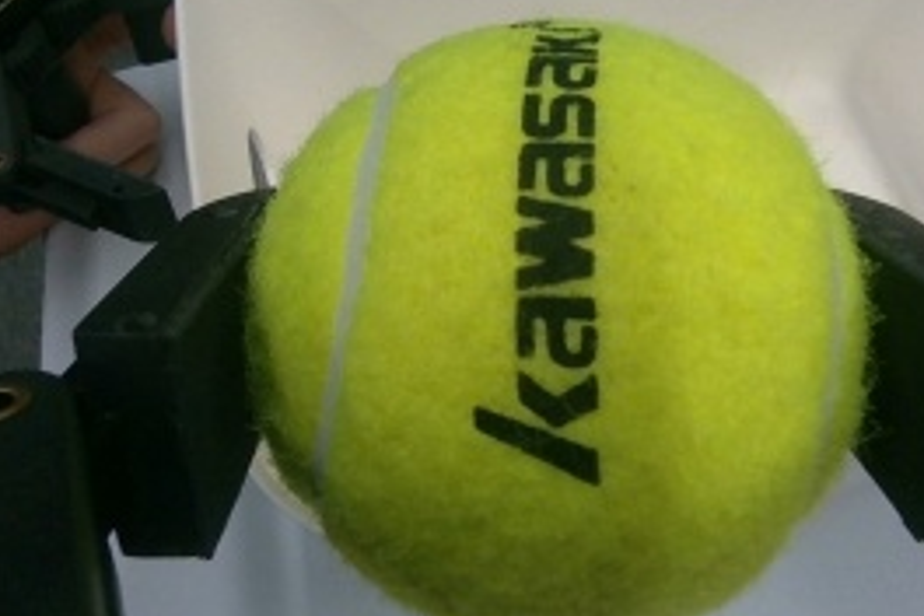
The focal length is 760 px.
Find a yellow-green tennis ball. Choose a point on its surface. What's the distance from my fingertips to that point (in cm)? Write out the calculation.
Where the fingertips would meet: at (542, 299), depth ≈ 11.2 cm
Yellow-green tennis ball: at (558, 278), depth ≈ 6.7 cm
Ahead = object depth − fingertip depth = 6.7 − 11.2 = -4.5 cm
Right of the fingertips ≈ -0.2 cm
Down from the fingertips ≈ -0.5 cm
Distance = √(ahead² + right² + down²) = √((-4.5)² + (-0.2)² + (-0.5)²) = 4.5 cm
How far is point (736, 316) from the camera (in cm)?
6.8
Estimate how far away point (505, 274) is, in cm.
6.7
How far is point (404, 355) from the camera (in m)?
0.068
